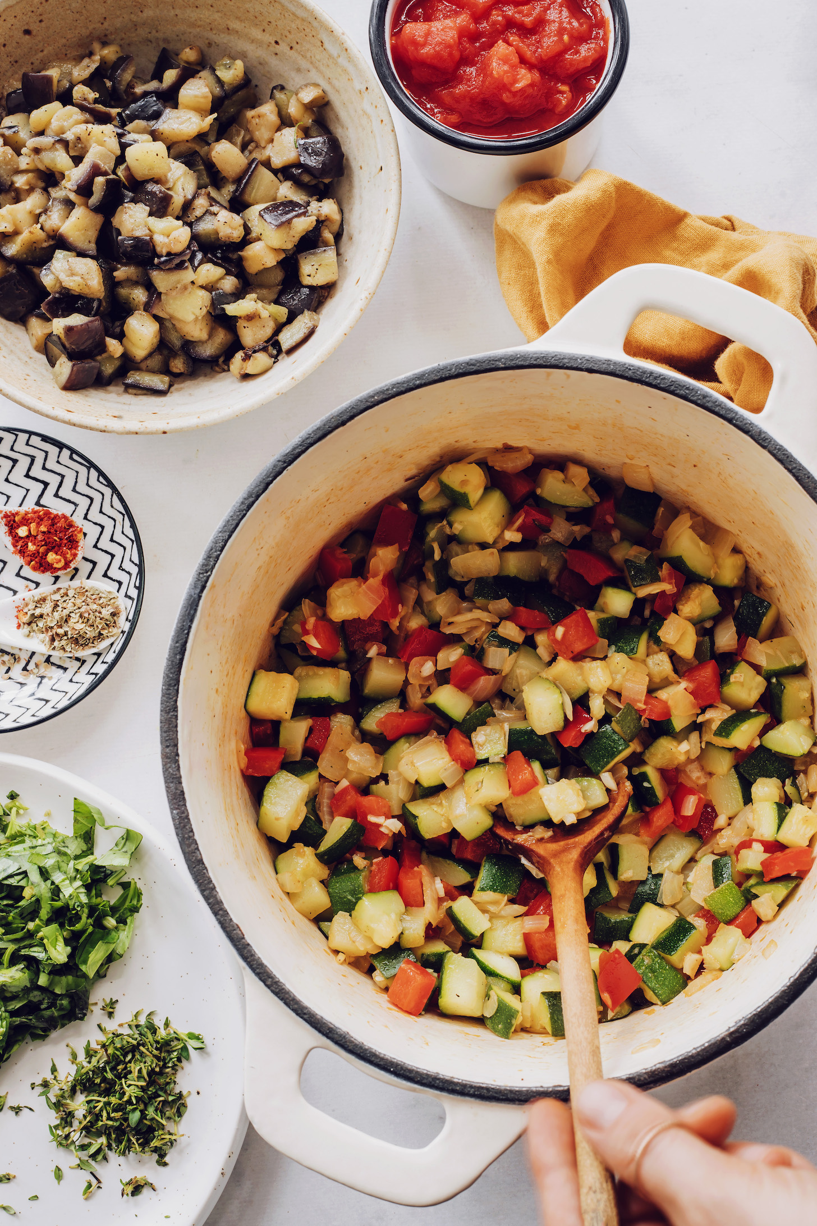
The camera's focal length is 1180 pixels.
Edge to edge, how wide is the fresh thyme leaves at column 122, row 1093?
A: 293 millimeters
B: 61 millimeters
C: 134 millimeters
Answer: B
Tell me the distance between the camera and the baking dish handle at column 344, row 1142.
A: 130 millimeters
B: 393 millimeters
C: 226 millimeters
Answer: B
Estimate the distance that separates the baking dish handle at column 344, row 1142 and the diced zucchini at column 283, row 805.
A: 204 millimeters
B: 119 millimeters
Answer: B
